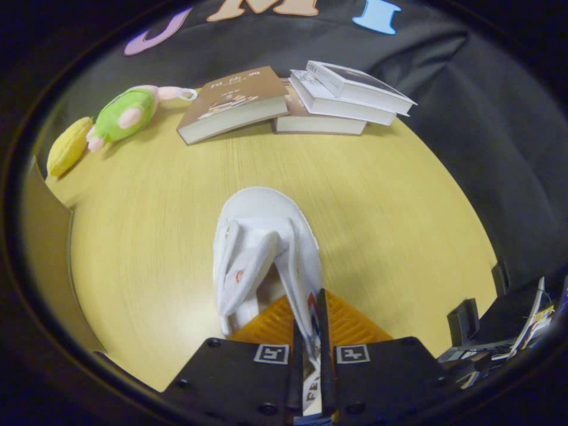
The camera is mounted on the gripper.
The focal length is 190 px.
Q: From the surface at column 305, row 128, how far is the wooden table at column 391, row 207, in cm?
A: 19.6
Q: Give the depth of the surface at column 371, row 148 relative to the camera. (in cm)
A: 30.4
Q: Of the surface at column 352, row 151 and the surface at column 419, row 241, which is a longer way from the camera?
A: surface at column 352, row 151
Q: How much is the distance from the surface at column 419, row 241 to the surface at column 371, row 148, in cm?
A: 20.3
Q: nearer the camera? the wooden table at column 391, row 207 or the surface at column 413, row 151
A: wooden table at column 391, row 207
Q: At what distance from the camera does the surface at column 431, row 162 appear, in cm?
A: 31.9
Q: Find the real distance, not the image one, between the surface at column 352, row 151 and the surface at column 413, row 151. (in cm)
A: 17.0
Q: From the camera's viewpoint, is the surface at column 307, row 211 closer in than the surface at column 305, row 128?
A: yep
